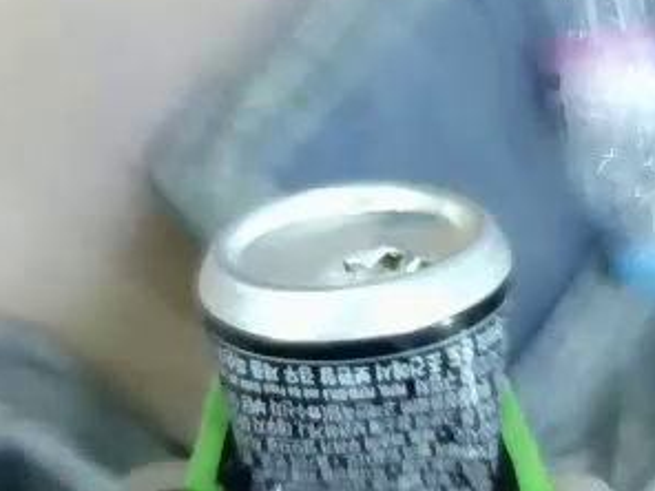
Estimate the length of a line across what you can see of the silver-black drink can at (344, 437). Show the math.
Physical span: about 4.1 cm
Edge pixels: (233, 437), (498, 437)
Apparent span = 498 - 233 = 265 px
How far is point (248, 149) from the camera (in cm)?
30.6
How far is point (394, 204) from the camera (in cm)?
13.6
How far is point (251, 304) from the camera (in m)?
0.115
